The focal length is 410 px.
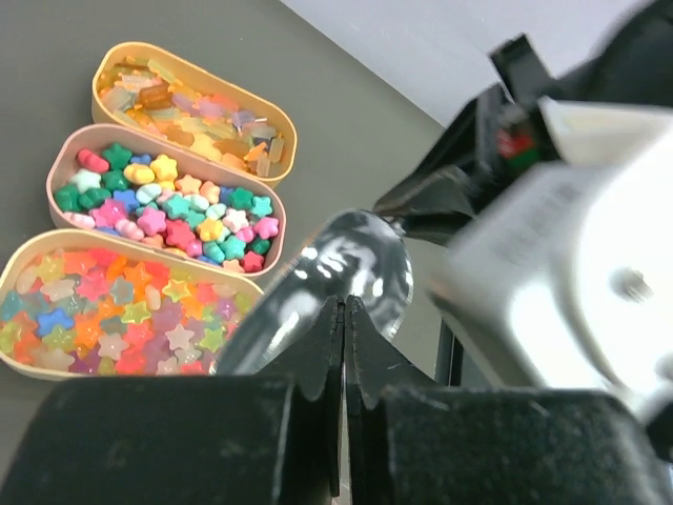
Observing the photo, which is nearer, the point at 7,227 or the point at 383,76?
the point at 7,227

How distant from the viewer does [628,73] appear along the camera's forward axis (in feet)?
0.370

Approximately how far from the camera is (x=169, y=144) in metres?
0.363

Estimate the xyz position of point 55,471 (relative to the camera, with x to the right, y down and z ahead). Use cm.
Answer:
(-2.1, 1.6, 3.0)

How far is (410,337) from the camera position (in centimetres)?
48.7

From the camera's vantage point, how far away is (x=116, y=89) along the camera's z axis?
0.362 m

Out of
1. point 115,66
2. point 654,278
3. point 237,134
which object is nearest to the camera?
point 654,278

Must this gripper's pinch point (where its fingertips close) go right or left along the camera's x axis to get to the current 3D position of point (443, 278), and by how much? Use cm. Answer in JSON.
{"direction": "right", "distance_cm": 1.8}

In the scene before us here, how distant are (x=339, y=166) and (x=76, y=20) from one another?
31.3cm

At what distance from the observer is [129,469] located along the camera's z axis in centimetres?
3.0

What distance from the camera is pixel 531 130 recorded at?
0.107 metres

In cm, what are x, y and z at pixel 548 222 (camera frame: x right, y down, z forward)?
(3.3, -0.5, 6.5)

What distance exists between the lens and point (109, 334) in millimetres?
305

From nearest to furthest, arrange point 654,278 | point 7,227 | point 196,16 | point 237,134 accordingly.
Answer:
point 654,278, point 7,227, point 237,134, point 196,16

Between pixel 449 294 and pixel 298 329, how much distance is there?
9.9 cm

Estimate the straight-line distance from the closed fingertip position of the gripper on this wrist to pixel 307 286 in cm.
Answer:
3.2

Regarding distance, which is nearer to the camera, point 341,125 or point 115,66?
point 115,66

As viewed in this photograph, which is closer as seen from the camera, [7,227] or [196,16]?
[7,227]

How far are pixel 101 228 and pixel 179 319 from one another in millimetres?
95

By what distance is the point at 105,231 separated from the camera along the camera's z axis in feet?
1.072

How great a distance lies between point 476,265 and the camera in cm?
7.1

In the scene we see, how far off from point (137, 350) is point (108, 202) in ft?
0.405

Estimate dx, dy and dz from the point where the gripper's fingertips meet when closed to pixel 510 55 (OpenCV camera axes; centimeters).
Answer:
(6.4, -9.5, 0.7)

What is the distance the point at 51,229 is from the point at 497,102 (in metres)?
0.343

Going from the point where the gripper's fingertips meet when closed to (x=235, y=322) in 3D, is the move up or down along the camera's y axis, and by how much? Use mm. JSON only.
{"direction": "down", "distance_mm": 42}

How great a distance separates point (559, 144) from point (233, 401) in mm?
87

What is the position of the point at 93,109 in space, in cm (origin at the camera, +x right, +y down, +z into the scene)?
(-21.7, -12.5, 35.5)
